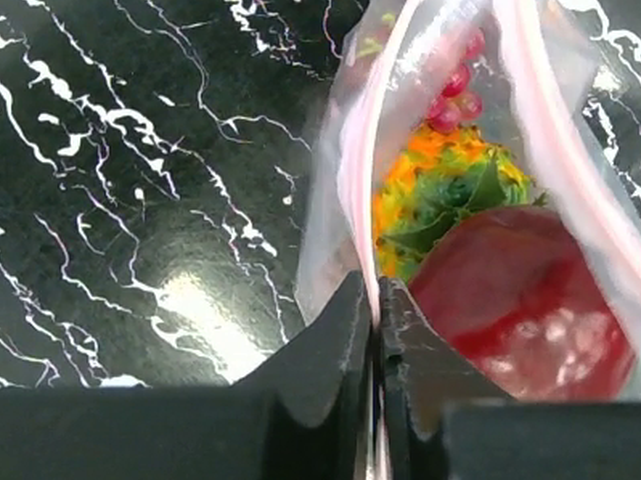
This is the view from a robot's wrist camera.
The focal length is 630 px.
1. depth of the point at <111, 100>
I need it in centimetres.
About 38.7 cm.
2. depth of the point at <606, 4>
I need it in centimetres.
About 39.6 cm.
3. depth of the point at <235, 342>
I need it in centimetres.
About 41.0 cm.
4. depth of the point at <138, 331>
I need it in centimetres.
About 40.5 cm.
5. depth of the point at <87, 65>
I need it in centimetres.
About 38.3 cm.
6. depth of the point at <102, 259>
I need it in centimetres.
About 39.8 cm.
